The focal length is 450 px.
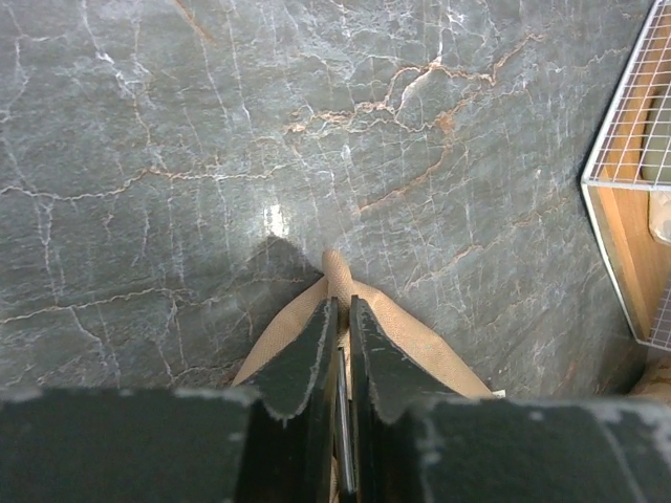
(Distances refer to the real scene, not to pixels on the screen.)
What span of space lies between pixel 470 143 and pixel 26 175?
0.192 metres

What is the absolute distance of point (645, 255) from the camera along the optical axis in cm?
44.0

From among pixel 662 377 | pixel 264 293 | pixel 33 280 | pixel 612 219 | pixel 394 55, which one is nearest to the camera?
pixel 33 280

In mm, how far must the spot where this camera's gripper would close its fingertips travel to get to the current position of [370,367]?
61

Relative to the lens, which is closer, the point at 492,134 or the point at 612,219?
the point at 492,134

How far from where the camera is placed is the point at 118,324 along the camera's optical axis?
13.2 centimetres

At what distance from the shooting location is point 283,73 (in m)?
0.153

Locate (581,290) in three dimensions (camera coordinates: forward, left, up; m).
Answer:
(0.374, -0.207, -0.033)

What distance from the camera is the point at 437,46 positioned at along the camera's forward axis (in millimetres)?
202

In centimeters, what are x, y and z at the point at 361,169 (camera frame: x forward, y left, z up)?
(18.4, -1.1, 3.4)

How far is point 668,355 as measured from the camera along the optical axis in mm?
548

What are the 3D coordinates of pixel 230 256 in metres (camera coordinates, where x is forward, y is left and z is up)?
(0.152, 0.035, -0.002)

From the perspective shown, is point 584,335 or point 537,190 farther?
point 584,335

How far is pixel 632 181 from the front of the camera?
0.303 m

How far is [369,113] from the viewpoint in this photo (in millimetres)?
182

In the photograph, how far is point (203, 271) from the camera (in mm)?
147

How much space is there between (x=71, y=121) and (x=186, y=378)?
0.275 ft

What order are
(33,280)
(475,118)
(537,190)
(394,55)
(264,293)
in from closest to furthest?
(33,280)
(264,293)
(394,55)
(475,118)
(537,190)

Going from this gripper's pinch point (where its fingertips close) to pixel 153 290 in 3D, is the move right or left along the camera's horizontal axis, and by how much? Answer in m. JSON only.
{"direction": "left", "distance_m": 0.057}

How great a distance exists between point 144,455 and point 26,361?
4.36 inches

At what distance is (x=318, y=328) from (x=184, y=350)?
5.7cm

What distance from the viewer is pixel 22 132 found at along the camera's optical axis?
11.0 centimetres

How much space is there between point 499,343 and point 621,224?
17.9 cm

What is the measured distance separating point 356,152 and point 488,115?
9.8cm

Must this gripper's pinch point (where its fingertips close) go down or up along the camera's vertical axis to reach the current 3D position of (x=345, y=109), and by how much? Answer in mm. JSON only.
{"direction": "up", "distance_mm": 73}

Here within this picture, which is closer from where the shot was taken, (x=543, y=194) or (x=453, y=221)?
(x=453, y=221)

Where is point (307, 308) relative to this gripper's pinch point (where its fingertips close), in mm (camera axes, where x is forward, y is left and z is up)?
(21, 13, -2)
